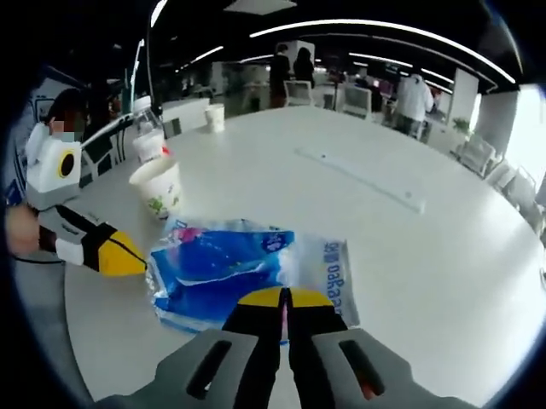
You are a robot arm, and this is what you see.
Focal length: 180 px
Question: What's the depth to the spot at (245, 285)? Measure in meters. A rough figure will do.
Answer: 0.14 meters

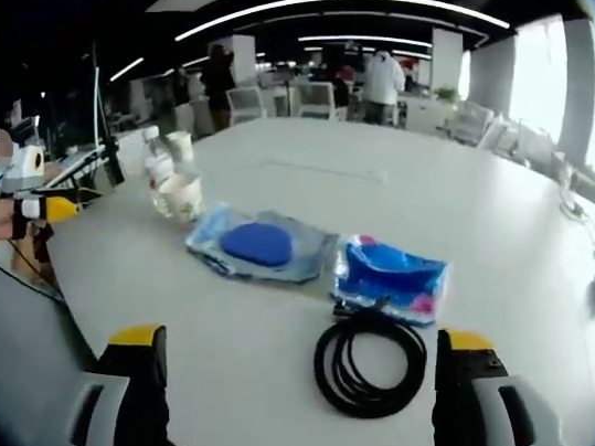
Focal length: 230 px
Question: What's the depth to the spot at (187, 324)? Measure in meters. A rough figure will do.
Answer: 0.23 meters

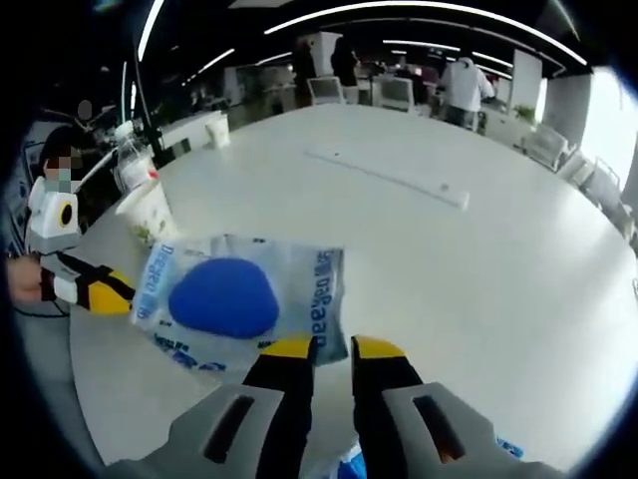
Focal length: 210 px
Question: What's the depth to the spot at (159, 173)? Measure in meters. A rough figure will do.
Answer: 0.46 meters

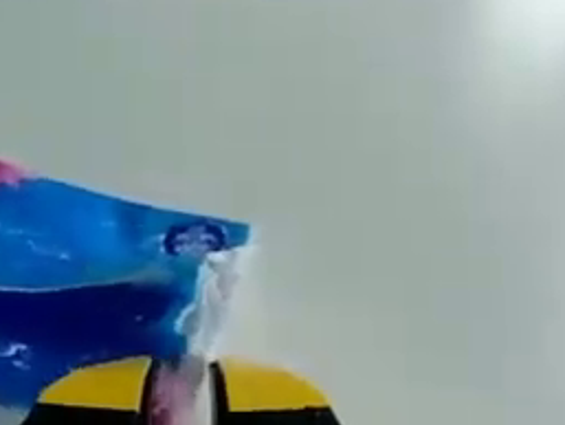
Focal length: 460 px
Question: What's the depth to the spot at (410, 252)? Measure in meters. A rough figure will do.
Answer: 0.19 meters

